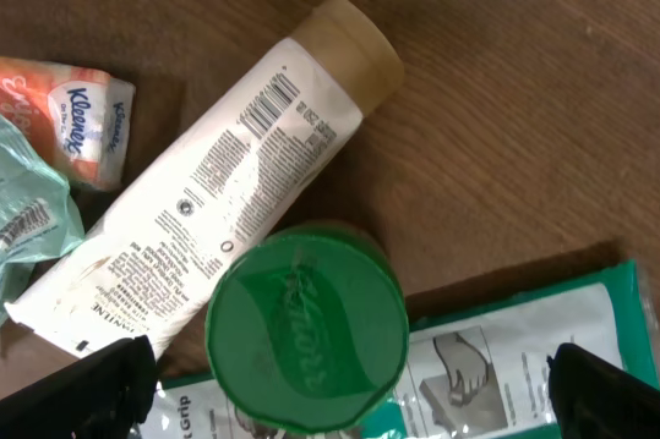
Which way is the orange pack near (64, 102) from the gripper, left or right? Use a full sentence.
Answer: The orange pack near (64, 102) lies to the gripper's left.
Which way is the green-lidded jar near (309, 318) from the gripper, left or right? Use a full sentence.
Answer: The green-lidded jar near (309, 318) lies to the gripper's left.
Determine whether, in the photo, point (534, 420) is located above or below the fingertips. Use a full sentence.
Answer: Point (534, 420) appears below the fingertips in the photo.
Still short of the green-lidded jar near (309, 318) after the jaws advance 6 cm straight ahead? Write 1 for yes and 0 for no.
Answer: 0
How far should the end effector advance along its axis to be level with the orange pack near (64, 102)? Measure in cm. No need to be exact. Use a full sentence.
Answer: The orange pack near (64, 102) lies ahead of the gripper tips, along the gripper axis, by 12 cm.
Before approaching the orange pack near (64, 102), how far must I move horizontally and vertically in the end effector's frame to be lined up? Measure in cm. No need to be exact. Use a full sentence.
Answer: The alignment correction needed for the orange pack near (64, 102) in the gripper's own frame is 13 cm left and 4 cm up.
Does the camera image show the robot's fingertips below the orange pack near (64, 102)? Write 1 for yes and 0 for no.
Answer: 1.
